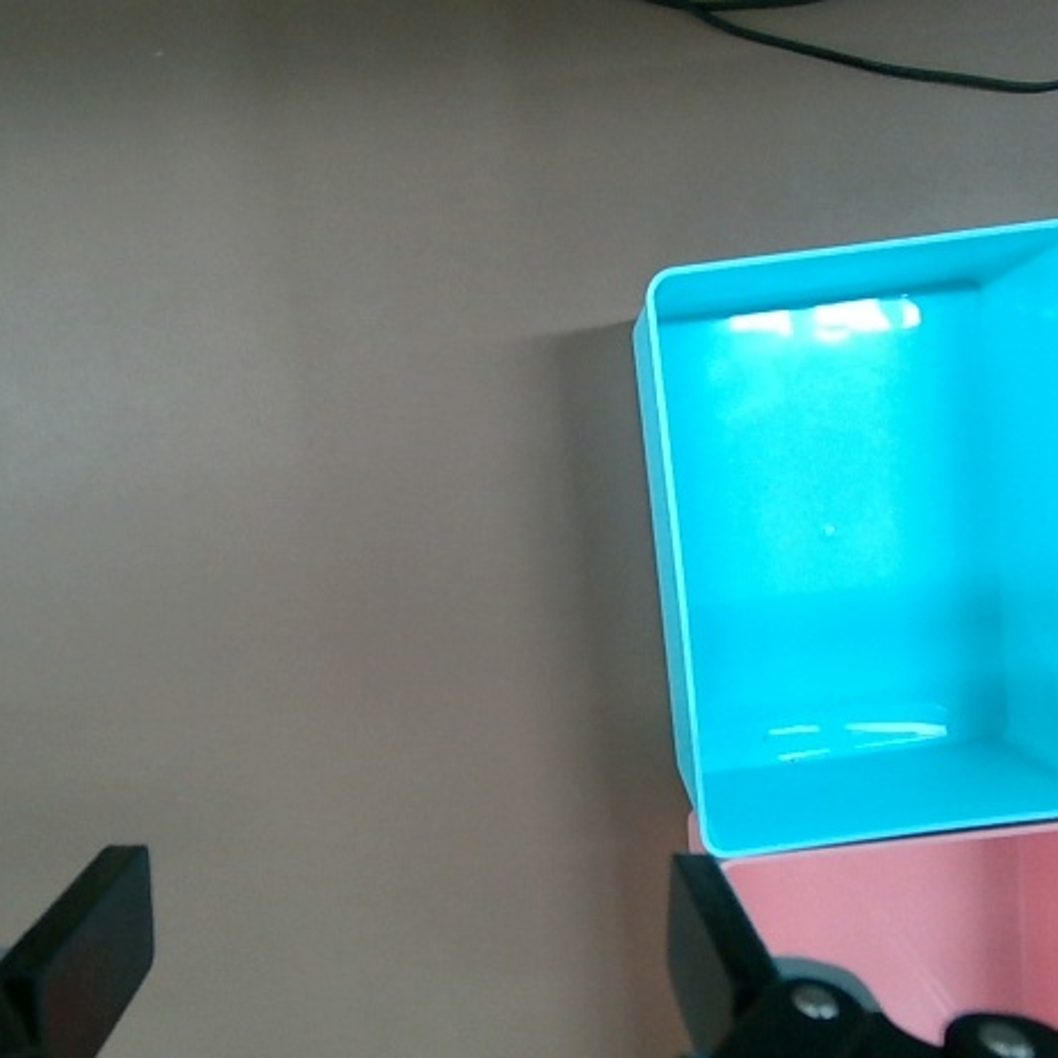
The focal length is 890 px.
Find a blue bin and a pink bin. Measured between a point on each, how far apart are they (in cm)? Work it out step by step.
Blue bin: at (883, 420), depth ≈ 56.3 cm
Pink bin: at (1024, 922), depth ≈ 59.0 cm
Difference across the image ≈ 35.2 cm
Depth difference = 59.0 - 56.3 = 2.7 cm
Total distance = √(difference across the image² + depth difference²) = √(35.2² + 2.7²) = 35.3 cm
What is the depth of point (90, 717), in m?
0.578
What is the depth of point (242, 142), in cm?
54.6
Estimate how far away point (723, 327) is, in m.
0.558
